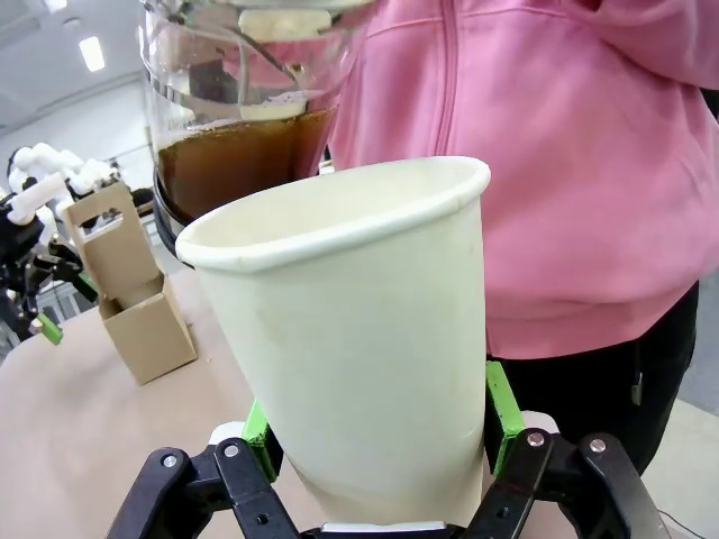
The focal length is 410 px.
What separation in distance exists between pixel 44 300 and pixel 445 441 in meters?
2.21

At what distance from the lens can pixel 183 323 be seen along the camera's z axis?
1.499 feet

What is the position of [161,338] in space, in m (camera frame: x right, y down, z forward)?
(-0.225, 0.069, 0.425)

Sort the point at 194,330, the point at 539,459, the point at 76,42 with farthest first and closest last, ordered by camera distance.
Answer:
the point at 76,42 → the point at 194,330 → the point at 539,459

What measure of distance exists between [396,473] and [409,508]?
0.062 ft

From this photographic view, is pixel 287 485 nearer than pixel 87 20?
Yes

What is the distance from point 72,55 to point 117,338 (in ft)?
14.34

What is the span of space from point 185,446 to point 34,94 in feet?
18.23

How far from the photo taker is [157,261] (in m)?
0.50

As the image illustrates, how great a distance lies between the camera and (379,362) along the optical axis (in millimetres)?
77

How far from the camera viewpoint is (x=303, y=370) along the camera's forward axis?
7.8 centimetres

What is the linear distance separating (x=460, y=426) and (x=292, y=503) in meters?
0.20

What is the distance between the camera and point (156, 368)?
430 mm

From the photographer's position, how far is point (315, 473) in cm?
9.9

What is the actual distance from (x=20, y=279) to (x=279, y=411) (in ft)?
1.47

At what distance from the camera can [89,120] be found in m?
4.72

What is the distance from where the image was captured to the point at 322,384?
0.08 meters

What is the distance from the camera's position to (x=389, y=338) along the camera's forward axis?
0.245 ft

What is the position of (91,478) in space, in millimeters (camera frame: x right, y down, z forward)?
(-247, 185, 286)

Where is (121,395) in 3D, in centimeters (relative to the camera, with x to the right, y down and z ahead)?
(-27.9, 13.9, 41.1)

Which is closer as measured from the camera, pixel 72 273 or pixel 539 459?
pixel 539 459

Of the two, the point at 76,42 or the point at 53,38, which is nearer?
the point at 53,38

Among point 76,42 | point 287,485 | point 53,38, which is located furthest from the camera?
point 76,42
